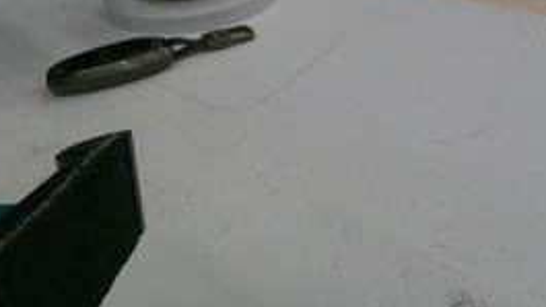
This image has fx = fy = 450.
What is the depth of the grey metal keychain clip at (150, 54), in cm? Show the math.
Actual size ≈ 15.3 cm
Edge pixels: (47, 81), (253, 29)
Apparent size = √((253 - 47)² + (81 - 29)²) = 212 px
Distance from the camera = focal length × actual size / apparent size = 450 × 15.3 / 212 = 32.5 cm
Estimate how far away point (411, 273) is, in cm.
18.7
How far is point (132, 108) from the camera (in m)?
0.29
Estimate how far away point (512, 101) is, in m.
0.28
